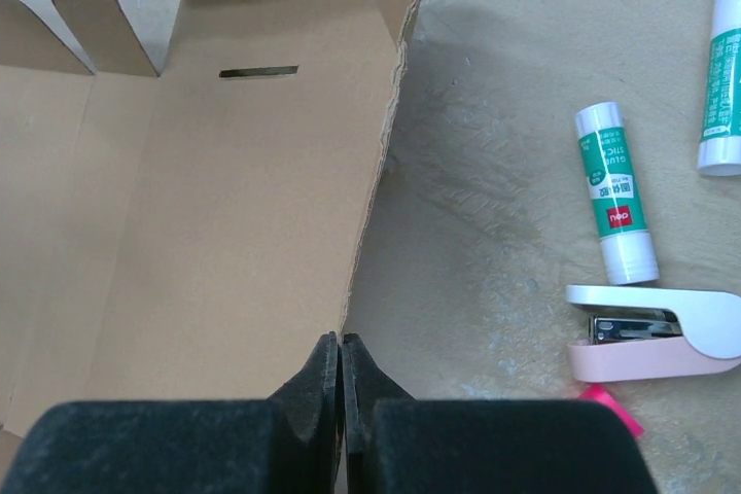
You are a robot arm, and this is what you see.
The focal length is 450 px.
Q1. Of the pink stapler and the cardboard seen at <137, 208>, which do my fingertips lie closer to?
A1. the pink stapler

Q2. Lateral offset, tool tip to the glue stick seen at <612, 185>?
A2. right by 11.9 cm

Q3. What is the forward (approach-axis) distance from the jaw tips to the glue stick seen at <612, 185>?
A3. 7.3 cm

